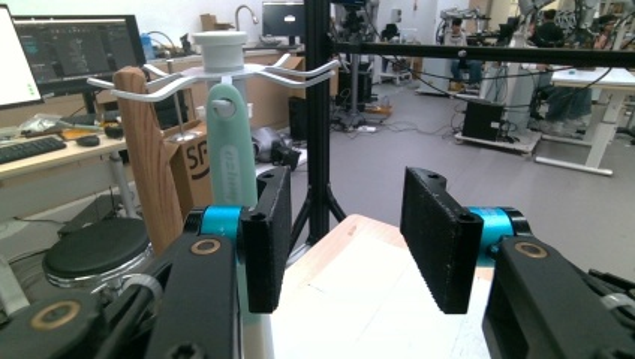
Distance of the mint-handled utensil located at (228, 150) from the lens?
15.5 centimeters

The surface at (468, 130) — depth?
308.3 centimeters

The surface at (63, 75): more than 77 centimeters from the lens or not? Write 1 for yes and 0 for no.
1

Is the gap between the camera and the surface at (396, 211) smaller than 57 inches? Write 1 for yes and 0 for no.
0

